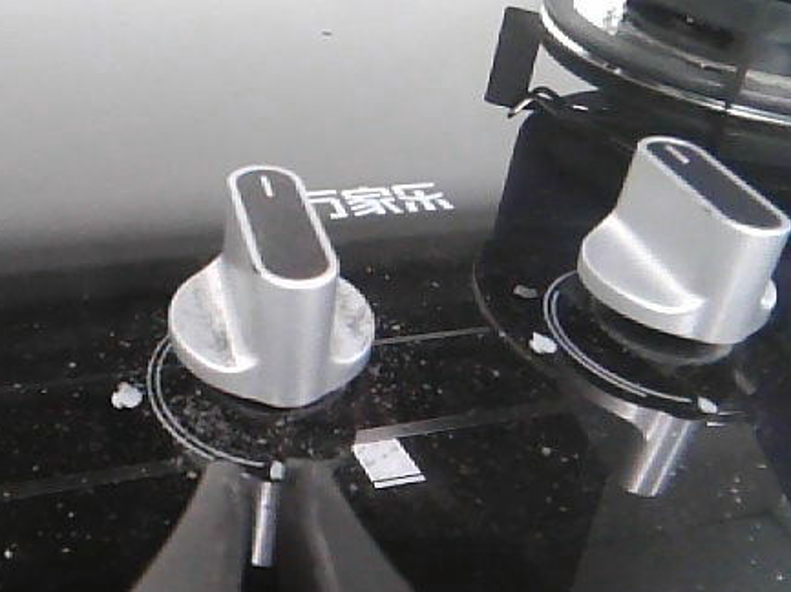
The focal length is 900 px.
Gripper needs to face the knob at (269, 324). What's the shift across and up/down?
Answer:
0.1 cm right, then 0.4 cm up.
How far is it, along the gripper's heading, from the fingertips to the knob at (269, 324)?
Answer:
5.5 cm.
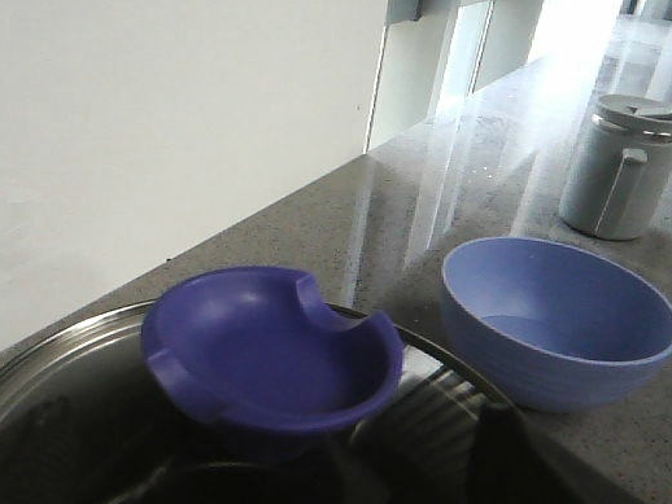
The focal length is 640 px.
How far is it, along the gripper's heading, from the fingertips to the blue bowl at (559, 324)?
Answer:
33.6 cm.
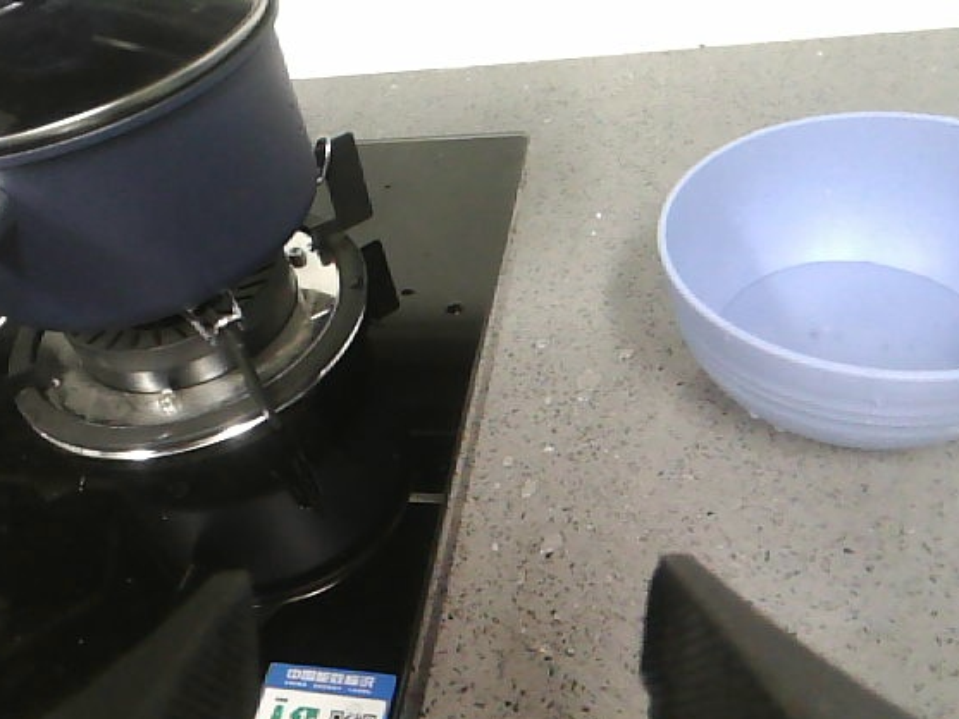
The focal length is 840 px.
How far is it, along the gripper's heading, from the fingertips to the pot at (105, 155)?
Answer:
19.0 cm.
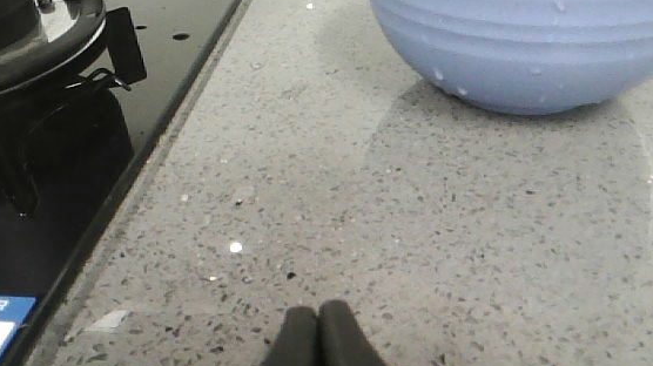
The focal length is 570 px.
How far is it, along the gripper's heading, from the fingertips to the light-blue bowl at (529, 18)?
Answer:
8.9 cm.
